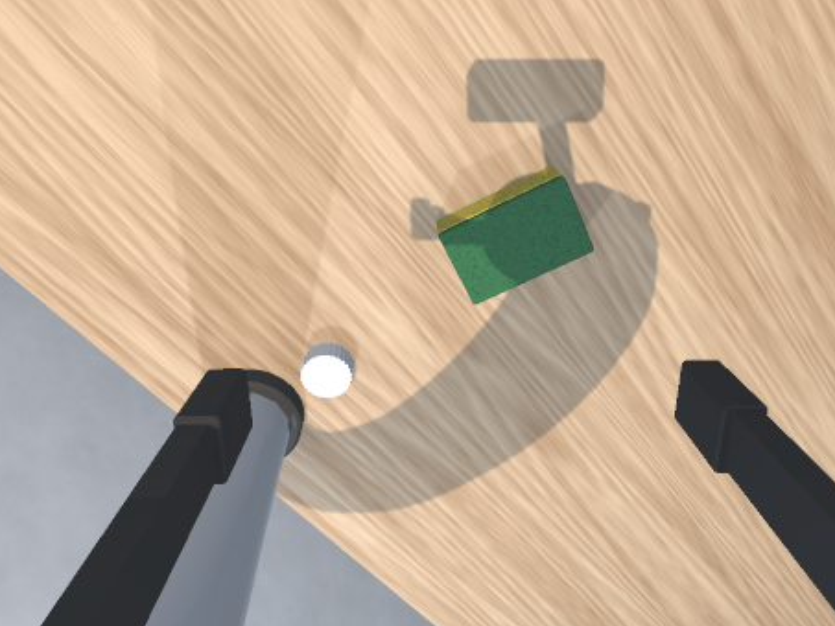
Input: Looking at the image, is the cap situated on the gripper's left or right?
A) right B) left
Output: B
Input: Looking at the image, is the sponge situated on the gripper's left or right?
A) right B) left
Output: A
Input: Looking at the image, is the surface at (636, 96) situated on the gripper's left or right?
A) left B) right
Output: B
Input: Looking at the image, is the surface at (738, 289) situated on the gripper's left or right?
A) left B) right
Output: B
Input: How far ahead of the fingertips is the cap, measured along the gripper's pointing direction?
A) 0.297 m B) 0.073 m C) 0.147 m
Output: A
Input: How far ahead of the fingertips, along the approach axis, is the sponge?
A) 0.448 m B) 0.171 m C) 0.725 m D) 0.277 m
Output: D
Input: How far forward must the end effector still travel before its fingertips draw level with the surface at (636, 96)?
A) 0.647 m B) 0.307 m
Output: B
Input: camera view, up or down, to get the fingers pointed at the surface at (432, 98)
A) up B) down
Output: A
